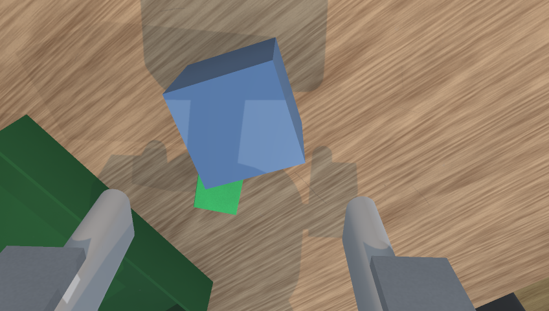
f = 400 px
Tell me the distance from the viewpoint to point [306, 53].
Roughly 23.0 cm
What's the camera's distance to the block at [237, 115]?
Roughly 19.1 cm
Need depth of point [105, 28] from the camera.
Roughly 22.7 cm
the depth at the tray at [77, 197]?
Roughly 24.7 cm
Camera-to-point [164, 135] range?
Roughly 25.6 cm
is point [255, 77] closer than 40 cm to the camera
Yes
Say how far the block at [237, 115] is from the tray at [77, 197].
Roughly 12.6 cm
the depth at point [442, 124]?
Roughly 24.7 cm
